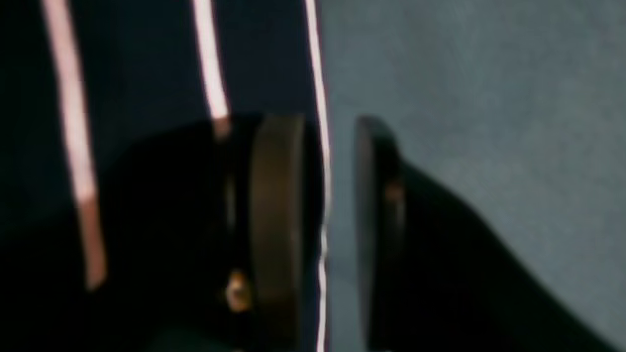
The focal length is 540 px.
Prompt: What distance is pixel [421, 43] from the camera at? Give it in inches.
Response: 5.8 in or so.

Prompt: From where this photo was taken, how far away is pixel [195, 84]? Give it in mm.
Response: 133 mm from the camera.

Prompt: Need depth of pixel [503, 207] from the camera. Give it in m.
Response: Estimated at 0.149 m.

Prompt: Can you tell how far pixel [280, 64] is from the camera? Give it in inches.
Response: Maybe 5.3 in.

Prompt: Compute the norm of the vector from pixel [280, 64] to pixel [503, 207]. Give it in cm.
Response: Around 7.2 cm.

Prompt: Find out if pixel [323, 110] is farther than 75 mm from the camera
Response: Yes

